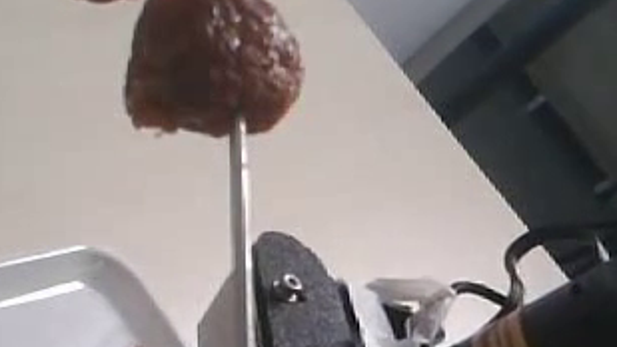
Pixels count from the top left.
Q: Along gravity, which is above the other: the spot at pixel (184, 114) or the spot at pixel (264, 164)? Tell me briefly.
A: It's the spot at pixel (184, 114).
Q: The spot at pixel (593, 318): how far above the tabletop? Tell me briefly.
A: Its height is 19 cm.
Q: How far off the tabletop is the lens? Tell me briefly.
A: The camera is at 26 cm.
